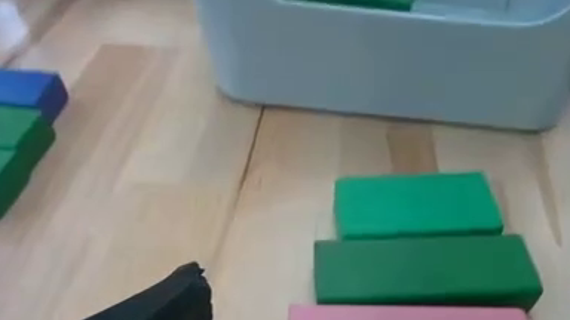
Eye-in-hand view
camera range to point 527,141 (inches)	8.7
sensor-to-point 71,160 distance (inches)	8.6
point 508,67 z-depth (inches)	7.9
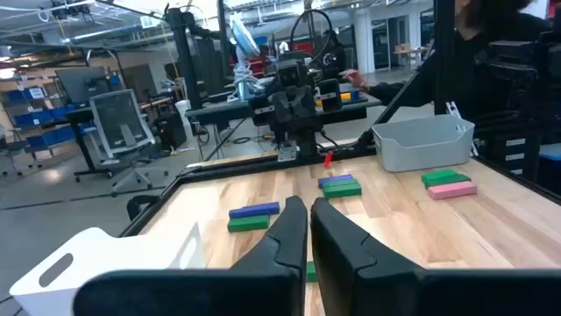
camera range to point 376,261 (inches)	2.4
sensor-to-point 401,235 distance (inches)	16.6
point 540,77 z-depth (inches)	26.8
